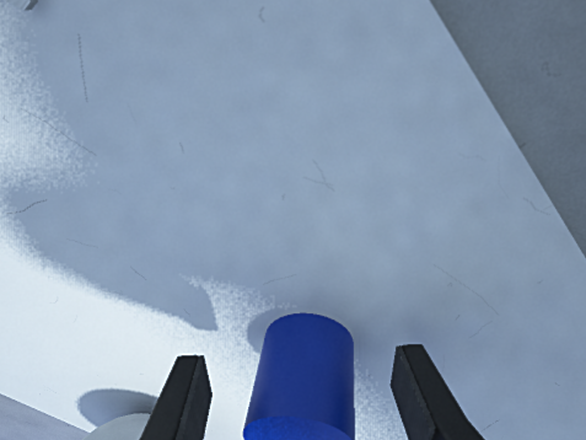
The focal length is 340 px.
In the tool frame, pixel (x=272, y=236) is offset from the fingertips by 0.3 inches to the left, 1.6 inches up and 0.5 inches forward.
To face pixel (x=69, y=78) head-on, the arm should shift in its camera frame up.
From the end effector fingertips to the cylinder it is 0.5 inches.
